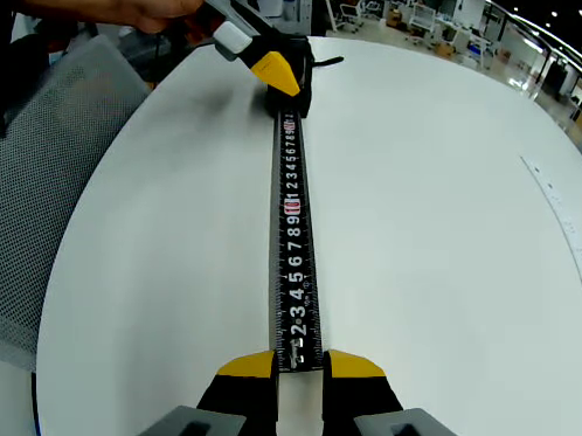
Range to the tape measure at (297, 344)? 113 mm, roughly.
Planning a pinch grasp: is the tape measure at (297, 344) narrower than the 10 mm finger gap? Nope
